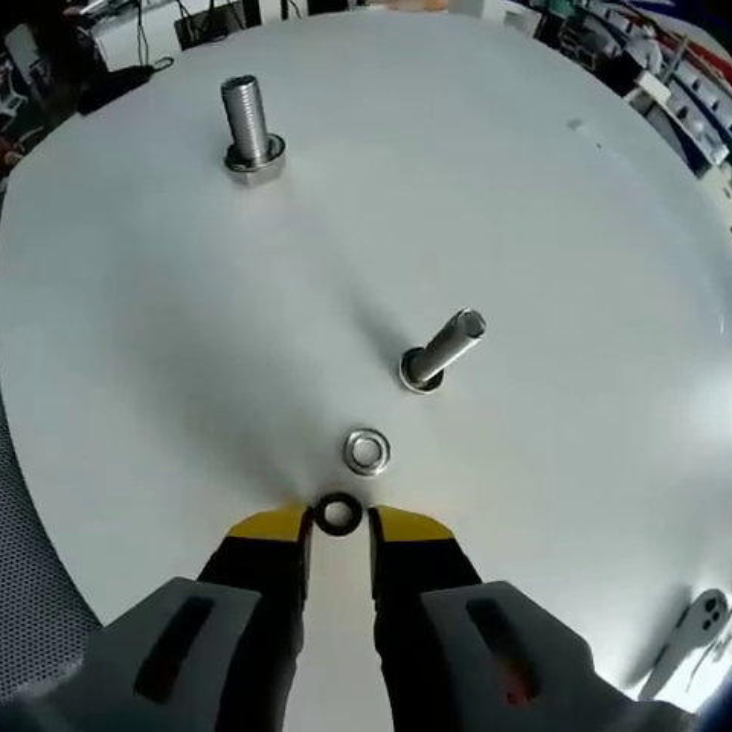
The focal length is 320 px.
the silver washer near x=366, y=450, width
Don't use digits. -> Two centimetres.
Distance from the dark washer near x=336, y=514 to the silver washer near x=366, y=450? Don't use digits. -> Three centimetres.
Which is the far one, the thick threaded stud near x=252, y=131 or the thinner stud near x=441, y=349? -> The thick threaded stud.
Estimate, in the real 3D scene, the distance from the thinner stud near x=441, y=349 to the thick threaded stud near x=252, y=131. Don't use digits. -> Fourteen centimetres.
